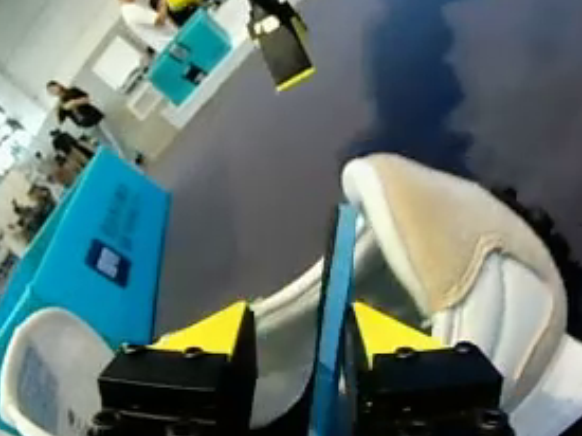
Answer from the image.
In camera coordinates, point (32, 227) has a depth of 281.8 inches.
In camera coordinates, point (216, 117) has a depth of 31.4 inches.
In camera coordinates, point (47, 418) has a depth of 4.4 inches.
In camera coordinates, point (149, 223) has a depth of 24.4 inches.
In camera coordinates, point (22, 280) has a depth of 27.5 inches.
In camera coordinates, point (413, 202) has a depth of 4.2 inches.
